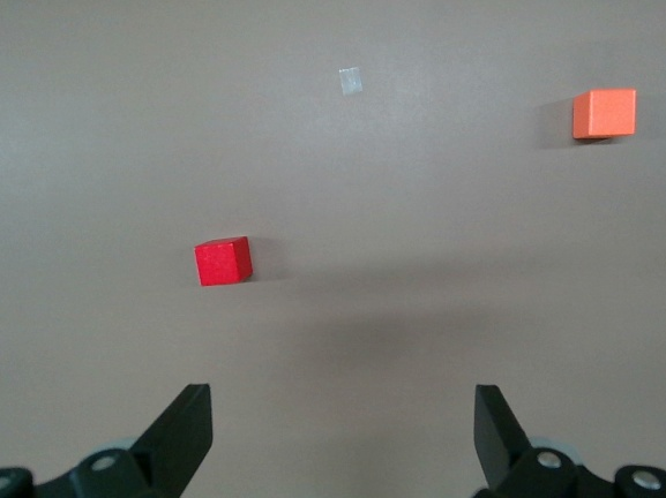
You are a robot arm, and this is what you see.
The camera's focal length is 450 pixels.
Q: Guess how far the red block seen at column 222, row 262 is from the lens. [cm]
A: About 52.2 centimetres.
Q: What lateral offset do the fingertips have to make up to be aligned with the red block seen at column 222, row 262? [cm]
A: Maybe 16.7 centimetres to the left.
